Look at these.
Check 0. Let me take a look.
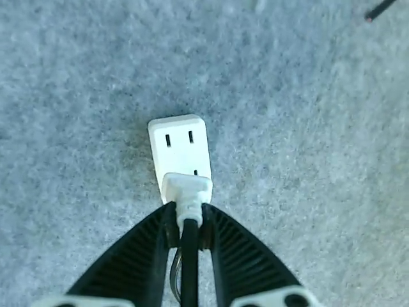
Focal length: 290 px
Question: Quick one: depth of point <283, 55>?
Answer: about 0.185 metres

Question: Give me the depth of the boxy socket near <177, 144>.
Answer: about 0.154 metres

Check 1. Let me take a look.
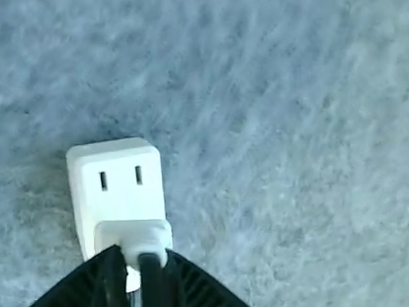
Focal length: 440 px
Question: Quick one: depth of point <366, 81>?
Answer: about 0.196 metres

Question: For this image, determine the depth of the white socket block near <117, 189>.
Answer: about 0.150 metres

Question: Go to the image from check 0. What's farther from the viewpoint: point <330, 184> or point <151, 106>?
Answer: point <330, 184>

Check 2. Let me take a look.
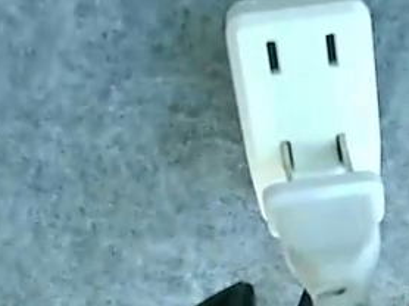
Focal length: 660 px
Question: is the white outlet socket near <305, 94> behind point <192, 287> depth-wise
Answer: nope

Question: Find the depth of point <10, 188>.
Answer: about 0.164 metres

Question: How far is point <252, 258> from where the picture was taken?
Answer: about 0.172 metres

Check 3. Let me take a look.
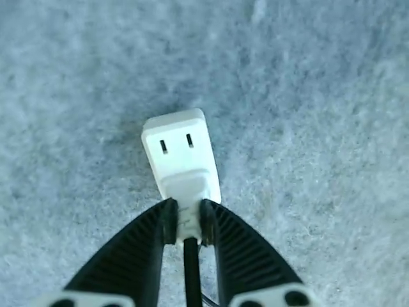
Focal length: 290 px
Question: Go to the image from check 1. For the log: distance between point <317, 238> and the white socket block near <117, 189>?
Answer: about 0.104 metres

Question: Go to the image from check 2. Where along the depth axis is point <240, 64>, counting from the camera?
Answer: about 0.143 metres

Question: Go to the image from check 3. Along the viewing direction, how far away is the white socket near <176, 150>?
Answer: about 0.129 metres

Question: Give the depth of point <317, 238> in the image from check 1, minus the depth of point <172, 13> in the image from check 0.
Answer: 0.055 metres

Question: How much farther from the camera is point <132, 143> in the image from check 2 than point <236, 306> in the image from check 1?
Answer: 0.060 metres

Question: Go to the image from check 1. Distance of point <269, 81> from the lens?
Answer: about 0.179 metres

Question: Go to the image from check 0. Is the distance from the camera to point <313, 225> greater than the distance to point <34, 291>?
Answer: yep

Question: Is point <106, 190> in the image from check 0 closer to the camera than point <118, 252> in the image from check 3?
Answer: nope

